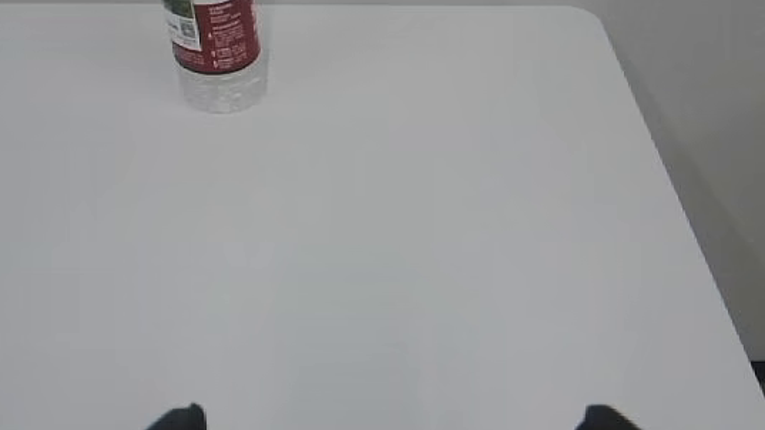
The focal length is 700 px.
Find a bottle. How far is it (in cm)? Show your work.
Pixel: (210, 10)
Edges: (173, 44), (257, 29)
Size in pixels = √((257 − 173)² + (44 − 29)²) = 85 px
True size ≈ 5.6 cm
Depth = focal length × true size / size in pixels = 700 × 5.6 / 85 = 46.1 cm
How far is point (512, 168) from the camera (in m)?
0.48
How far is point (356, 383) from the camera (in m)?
0.37
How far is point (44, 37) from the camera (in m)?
0.56
